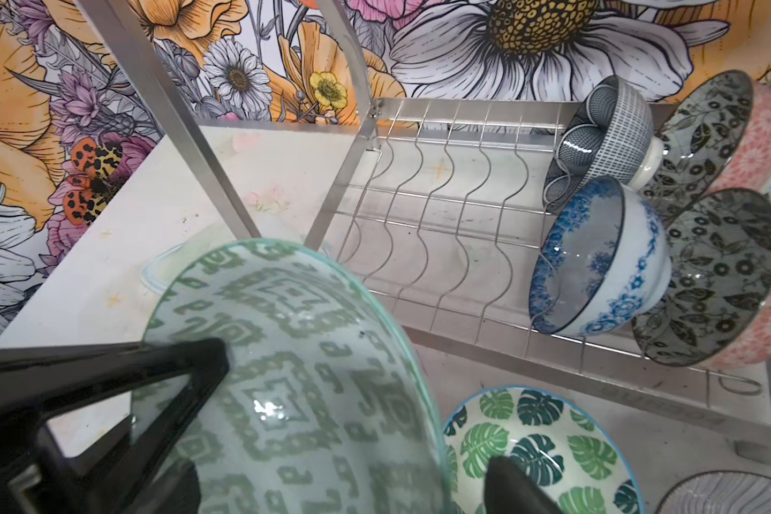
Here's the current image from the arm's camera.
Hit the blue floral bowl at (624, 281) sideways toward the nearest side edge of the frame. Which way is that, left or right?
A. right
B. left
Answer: A
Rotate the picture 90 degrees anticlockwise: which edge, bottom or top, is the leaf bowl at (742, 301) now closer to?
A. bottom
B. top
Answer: B
